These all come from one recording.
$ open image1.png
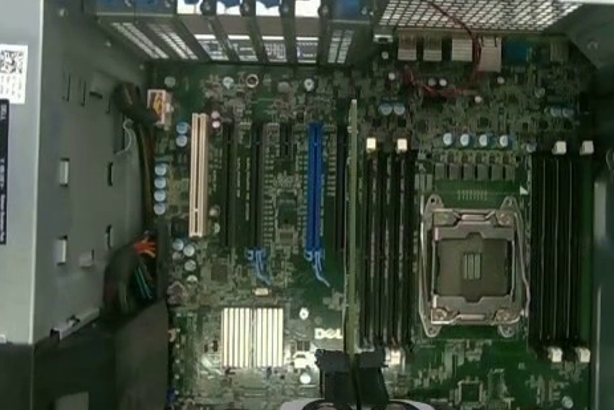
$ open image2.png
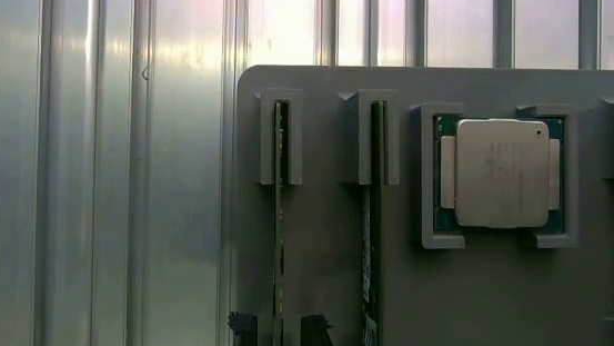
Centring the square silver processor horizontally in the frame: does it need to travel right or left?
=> left
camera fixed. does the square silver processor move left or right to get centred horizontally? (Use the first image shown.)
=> left
